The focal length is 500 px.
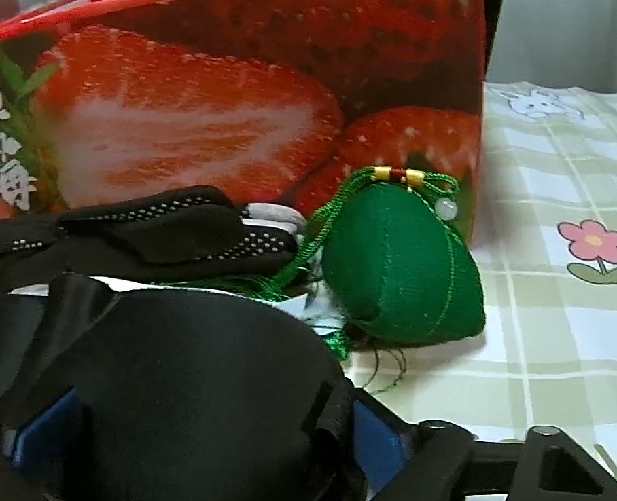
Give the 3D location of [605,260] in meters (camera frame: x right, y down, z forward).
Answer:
(0.151, 0.003, 0.223)

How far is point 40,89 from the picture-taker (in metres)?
0.217

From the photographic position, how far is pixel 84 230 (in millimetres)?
223

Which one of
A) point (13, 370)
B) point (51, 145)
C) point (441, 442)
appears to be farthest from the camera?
point (51, 145)

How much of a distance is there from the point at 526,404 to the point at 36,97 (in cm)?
25.6

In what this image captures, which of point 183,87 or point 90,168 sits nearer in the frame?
point 183,87

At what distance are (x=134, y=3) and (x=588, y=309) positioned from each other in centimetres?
23.3

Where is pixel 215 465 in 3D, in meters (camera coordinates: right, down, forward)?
(-0.022, 0.053, 0.115)

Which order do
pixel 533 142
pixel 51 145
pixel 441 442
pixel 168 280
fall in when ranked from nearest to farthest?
pixel 441 442, pixel 168 280, pixel 51 145, pixel 533 142

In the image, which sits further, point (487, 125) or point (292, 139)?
point (487, 125)

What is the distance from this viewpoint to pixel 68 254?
22.5cm

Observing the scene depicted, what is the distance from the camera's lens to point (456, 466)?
0.078m

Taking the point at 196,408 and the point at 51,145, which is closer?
the point at 196,408

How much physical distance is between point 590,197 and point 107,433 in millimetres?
281

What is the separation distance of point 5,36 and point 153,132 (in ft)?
0.305

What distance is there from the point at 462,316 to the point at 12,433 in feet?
0.476

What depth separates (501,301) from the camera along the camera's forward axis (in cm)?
20.7

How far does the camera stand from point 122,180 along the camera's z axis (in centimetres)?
24.3

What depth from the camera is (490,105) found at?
395 millimetres

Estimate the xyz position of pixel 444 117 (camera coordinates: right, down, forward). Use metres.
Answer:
(0.058, -0.055, 0.200)

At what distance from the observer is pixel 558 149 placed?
0.323 m

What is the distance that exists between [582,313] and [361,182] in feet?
0.366

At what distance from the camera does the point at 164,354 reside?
0.137m
